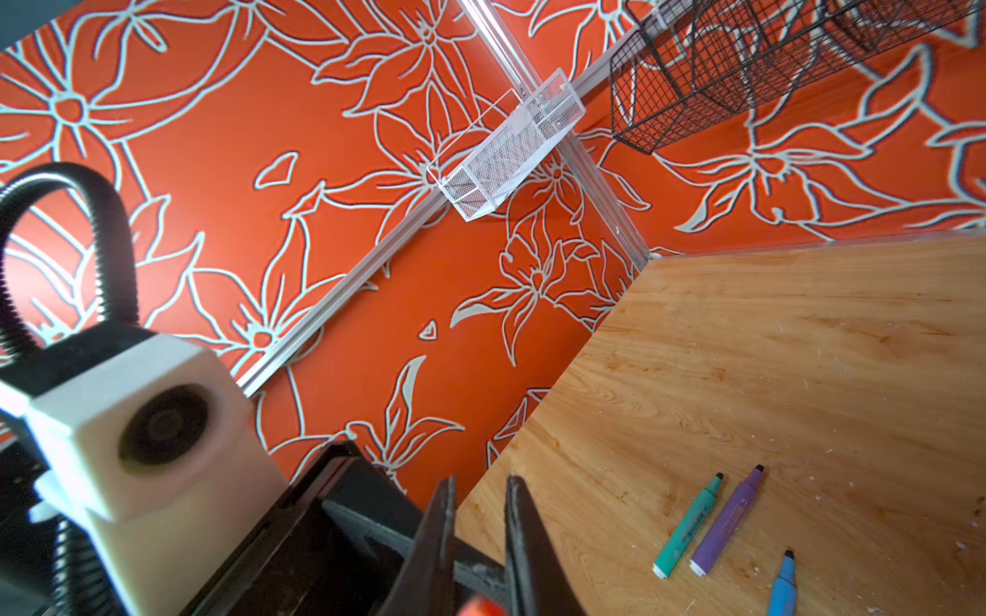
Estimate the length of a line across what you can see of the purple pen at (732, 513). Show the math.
Actual size ≈ 12.4 cm
Opposite edges: (695, 572), (763, 466)
Size in pixels = sqrt((763 - 695)^2 + (572 - 466)^2) = 126 px
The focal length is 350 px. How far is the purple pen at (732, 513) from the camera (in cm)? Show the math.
Distance from the camera = focal length * actual size / size in pixels = 350 * 12.4 / 126 = 34.4 cm
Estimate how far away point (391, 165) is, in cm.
64.5
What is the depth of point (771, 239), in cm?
59.4
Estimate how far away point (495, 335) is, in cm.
73.1
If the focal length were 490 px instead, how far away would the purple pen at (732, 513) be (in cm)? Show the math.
Distance from the camera = focal length * actual size / size in pixels = 490 * 12.4 / 126 = 48.2 cm
